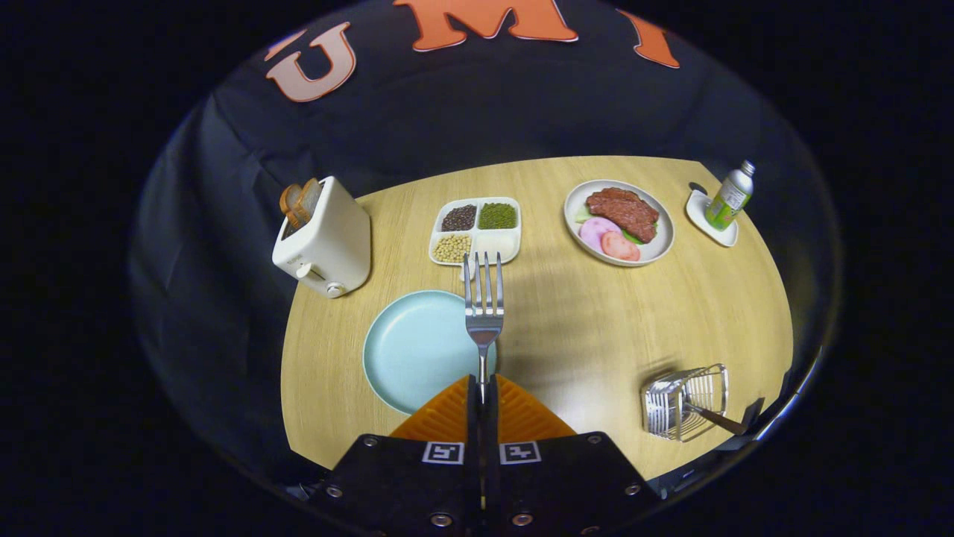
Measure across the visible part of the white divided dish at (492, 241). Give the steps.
Real size ≈ 16.3 cm
Edges: (431, 235), (521, 228)
Apparent size = √((521 − 431)² + (235 − 228)²) = 90 px
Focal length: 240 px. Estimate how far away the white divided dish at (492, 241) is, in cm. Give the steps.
Distance = focal length × real size ÷ apparent size = 240 × 16.3 ÷ 90 = 43.5 cm
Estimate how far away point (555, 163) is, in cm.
52.0
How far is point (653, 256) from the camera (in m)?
0.326
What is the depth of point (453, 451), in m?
0.061
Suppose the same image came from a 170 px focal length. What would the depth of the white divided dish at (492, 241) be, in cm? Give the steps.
Distance = focal length × real size ÷ apparent size = 170 × 16.3 ÷ 90 = 30.8 cm
